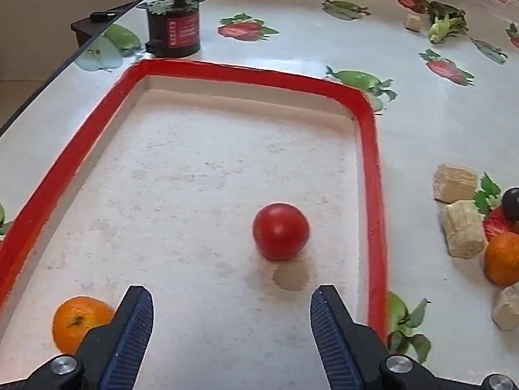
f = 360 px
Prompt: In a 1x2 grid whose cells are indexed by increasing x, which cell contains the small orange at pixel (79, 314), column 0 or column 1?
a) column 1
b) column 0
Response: b

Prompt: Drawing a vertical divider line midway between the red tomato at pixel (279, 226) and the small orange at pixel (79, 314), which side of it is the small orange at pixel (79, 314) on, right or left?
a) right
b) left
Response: b

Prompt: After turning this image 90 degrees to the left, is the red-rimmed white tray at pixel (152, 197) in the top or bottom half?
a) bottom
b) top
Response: a

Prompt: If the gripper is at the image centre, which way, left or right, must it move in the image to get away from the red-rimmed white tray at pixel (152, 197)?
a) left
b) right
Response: b

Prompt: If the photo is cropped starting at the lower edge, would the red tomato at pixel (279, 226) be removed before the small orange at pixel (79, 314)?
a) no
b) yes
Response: a

